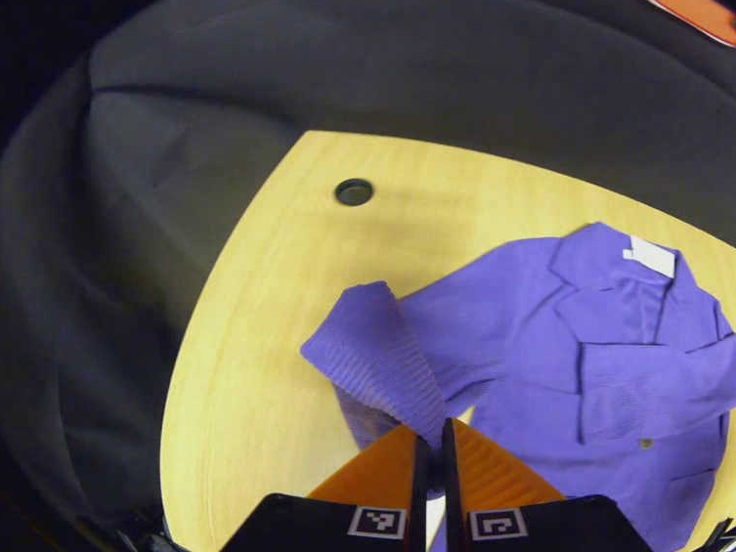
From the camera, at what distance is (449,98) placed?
34.6 centimetres

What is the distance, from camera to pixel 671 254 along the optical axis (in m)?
0.324

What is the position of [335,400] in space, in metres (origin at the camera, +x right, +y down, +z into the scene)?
(-0.039, 0.145, 0.304)

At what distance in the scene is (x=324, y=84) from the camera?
1.192 ft

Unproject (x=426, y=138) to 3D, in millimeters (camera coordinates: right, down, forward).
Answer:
(81, -250, 447)

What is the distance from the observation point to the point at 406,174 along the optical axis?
453 mm

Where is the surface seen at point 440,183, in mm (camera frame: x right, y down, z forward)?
(101, -159, 439)

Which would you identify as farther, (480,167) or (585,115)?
(480,167)

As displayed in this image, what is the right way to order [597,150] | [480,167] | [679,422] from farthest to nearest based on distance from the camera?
1. [480,167]
2. [597,150]
3. [679,422]

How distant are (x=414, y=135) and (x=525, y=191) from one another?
19.9 cm

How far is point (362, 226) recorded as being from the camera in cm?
41.3

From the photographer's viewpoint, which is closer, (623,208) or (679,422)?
(679,422)

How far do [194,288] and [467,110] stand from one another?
0.875 meters

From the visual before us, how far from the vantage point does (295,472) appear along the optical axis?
0.883 feet

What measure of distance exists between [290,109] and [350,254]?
0.974ft

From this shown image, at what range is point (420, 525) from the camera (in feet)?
0.181

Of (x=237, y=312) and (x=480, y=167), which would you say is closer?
(x=237, y=312)

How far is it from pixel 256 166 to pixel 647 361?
2.521 feet

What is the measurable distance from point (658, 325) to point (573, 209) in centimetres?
23.8

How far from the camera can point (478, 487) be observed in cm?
7.0

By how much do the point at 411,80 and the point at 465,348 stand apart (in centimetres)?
38.3

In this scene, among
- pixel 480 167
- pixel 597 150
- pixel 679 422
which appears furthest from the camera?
pixel 480 167

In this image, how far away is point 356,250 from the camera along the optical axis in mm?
394
